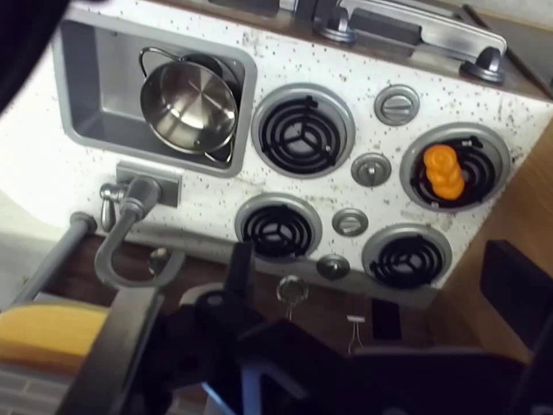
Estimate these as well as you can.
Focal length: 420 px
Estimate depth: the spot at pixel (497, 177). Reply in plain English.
From the viewpoint of this photo, the spot at pixel (497, 177) is 0.530 meters away.
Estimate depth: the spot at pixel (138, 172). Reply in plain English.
From the viewpoint of this photo, the spot at pixel (138, 172) is 0.630 meters away.
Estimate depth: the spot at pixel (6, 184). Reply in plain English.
From the viewpoint of this photo, the spot at pixel (6, 184) is 0.701 meters away.
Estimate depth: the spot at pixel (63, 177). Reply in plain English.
From the viewpoint of this photo, the spot at pixel (63, 177) is 0.669 meters away.
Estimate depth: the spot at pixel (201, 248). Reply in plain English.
From the viewpoint of this photo, the spot at pixel (201, 248) is 0.699 meters away.
